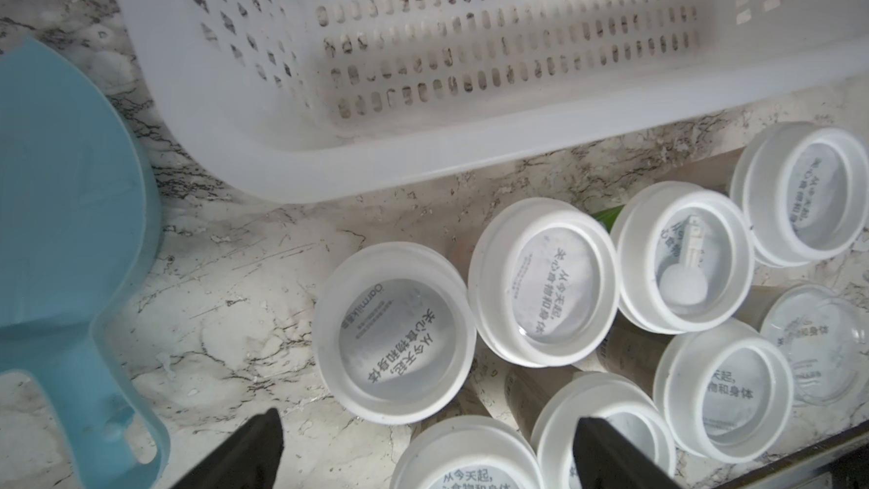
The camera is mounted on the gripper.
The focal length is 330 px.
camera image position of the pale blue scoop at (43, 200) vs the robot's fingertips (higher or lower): higher
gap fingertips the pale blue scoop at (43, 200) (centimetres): 22.1
